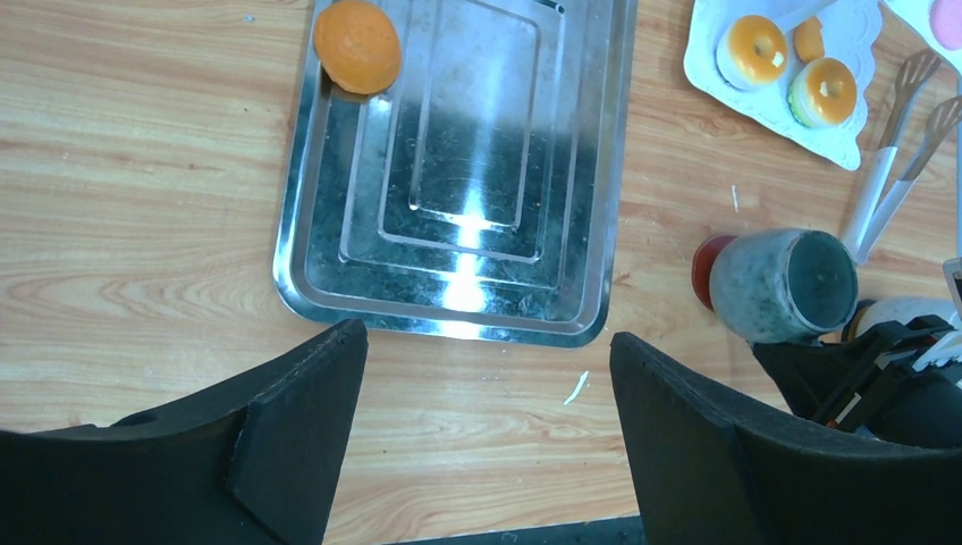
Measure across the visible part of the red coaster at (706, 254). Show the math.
Actual size ≈ 6.1 cm
Opposite edges: (698, 297), (718, 236)
Size in the image = √((718 - 698)² + (297 - 236)²) = 64 px
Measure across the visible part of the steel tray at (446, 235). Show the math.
Actual size ≈ 26.0 cm
Opposite edges: (293, 146), (620, 175)
Size in the image = √((620 - 293)² + (175 - 146)²) = 328 px
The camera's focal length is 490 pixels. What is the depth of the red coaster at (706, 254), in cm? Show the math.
Depth = focal length · actual size / size in the image = 490 · 6.1 / 64 = 46.7 cm
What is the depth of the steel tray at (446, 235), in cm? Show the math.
Depth = focal length · actual size / size in the image = 490 · 26.0 / 328 = 38.8 cm
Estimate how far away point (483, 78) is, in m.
0.39
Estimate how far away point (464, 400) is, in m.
0.37
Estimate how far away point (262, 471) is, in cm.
8.4
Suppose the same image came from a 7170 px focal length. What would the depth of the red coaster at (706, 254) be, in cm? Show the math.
Depth = focal length · actual size / size in the image = 7170 · 6.1 / 64 = 683.4 cm
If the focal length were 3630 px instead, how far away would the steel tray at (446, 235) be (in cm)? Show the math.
Depth = focal length · actual size / size in the image = 3630 · 26.0 / 328 = 287.7 cm
